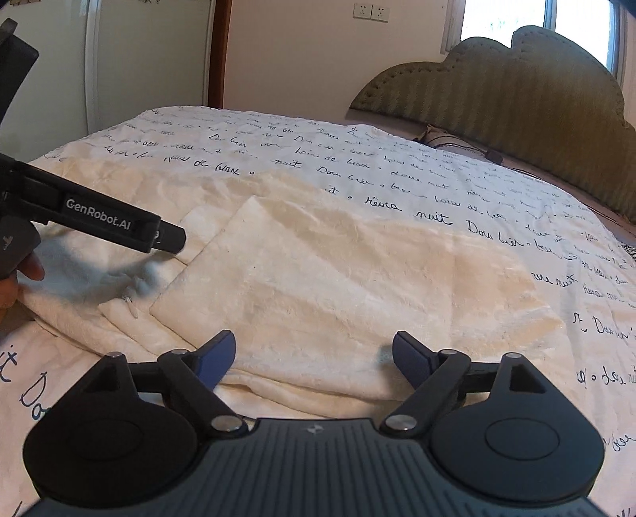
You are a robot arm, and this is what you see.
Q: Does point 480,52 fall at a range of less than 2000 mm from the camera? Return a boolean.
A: True
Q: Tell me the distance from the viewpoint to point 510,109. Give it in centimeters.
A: 103.7 cm
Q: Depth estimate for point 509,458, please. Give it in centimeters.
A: 4.0 cm
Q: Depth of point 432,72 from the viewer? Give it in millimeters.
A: 1073 mm
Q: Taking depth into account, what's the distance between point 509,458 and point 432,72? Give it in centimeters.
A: 148.5 cm
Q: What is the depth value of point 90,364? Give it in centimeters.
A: 12.7 cm
